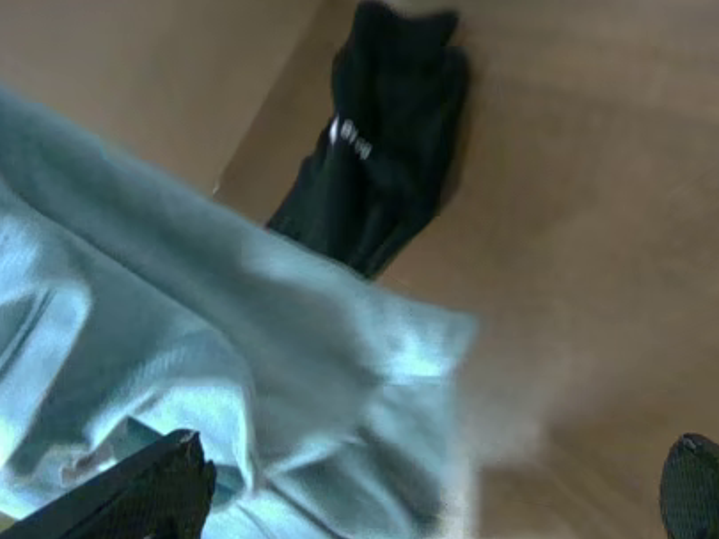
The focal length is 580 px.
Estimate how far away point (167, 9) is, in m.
0.795
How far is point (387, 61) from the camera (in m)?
0.594
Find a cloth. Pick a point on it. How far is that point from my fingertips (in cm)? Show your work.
Where the fingertips would meet: pixel (433, 462), depth ≈ 9.5 cm
Cloth: pixel (359, 206), depth ≈ 55.5 cm
Forward = object depth − fingertip depth = 55.5 − 9.5 = 46.0 cm
Right of the fingertips ≈ -7.2 cm
Down from the fingertips ≈ -7.7 cm
Distance = √(forward² + right² + down²) = √(46.0² + (-7.2)² + (-7.7)²) = 47.2 cm
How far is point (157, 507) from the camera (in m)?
0.078
